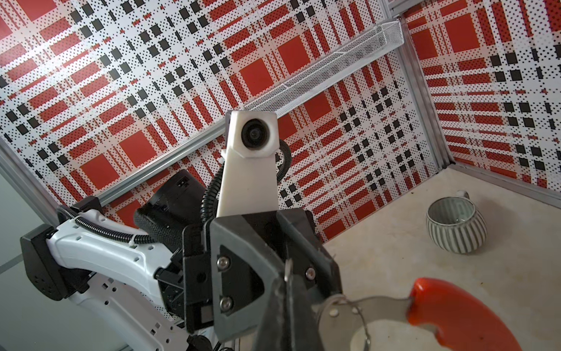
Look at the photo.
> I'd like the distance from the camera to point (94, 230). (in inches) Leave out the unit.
13.7
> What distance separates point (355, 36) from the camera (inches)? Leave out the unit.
25.6
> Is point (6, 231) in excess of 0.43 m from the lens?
Yes.
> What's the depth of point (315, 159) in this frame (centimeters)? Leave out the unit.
74.3
